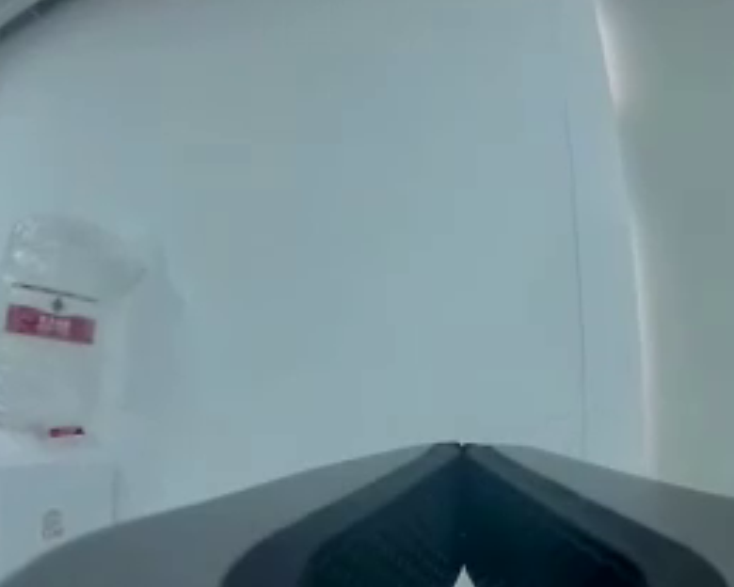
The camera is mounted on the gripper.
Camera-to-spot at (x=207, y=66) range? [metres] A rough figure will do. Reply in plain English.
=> About 1.15 m.
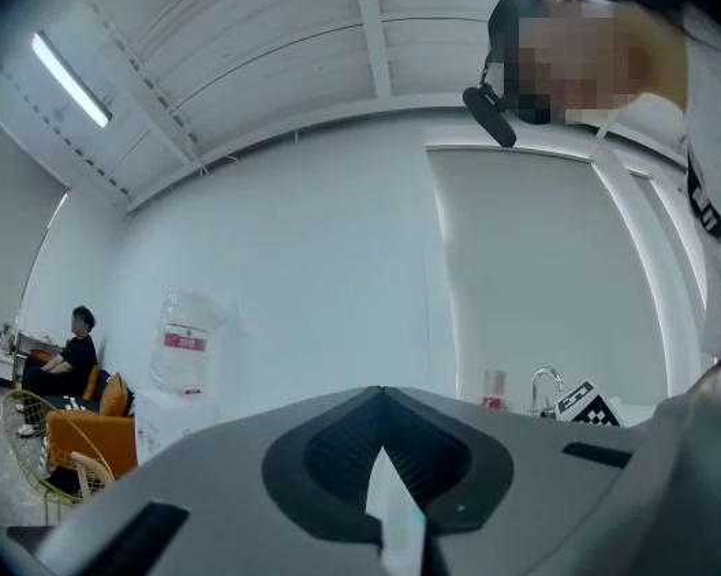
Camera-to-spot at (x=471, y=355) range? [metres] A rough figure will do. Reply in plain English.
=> About 0.81 m.
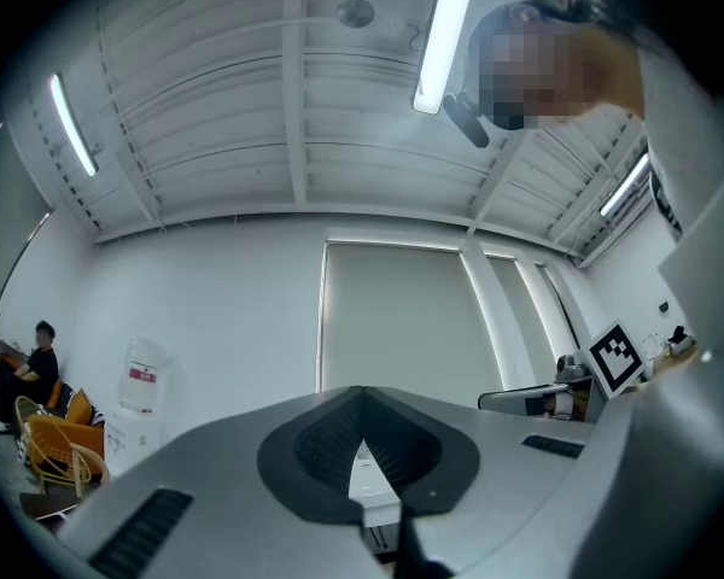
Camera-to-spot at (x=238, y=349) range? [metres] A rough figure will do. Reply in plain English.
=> About 1.05 m.
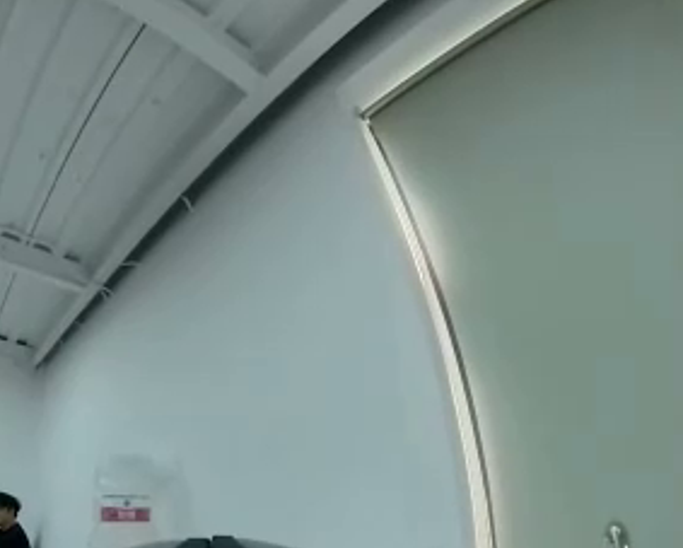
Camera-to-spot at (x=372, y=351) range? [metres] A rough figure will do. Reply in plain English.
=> About 0.99 m.
